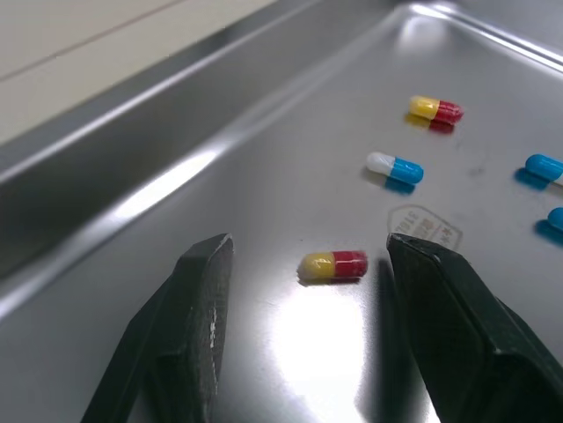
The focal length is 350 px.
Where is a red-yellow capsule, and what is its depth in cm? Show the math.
Pixel: (441, 110)
Edges: (410, 105), (462, 115)
Size in pixels = sqrt((462 - 410)^2 + (115 - 105)^2) = 53 px
Real size ≈ 2.0 cm
Depth = focal length * real size / size in pixels = 350 * 2.0 / 53 = 13.2 cm
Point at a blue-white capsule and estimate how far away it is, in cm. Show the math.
Pixel: (399, 169)
Edges: (367, 157), (422, 177)
Size in pixels = sqrt((422 - 367)^2 + (177 - 157)^2) = 59 px
Real size ≈ 2.0 cm
Depth = focal length * real size / size in pixels = 350 * 2.0 / 59 = 11.9 cm
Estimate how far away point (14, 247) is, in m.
0.095
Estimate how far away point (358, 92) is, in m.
0.152
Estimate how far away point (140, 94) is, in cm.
11.0
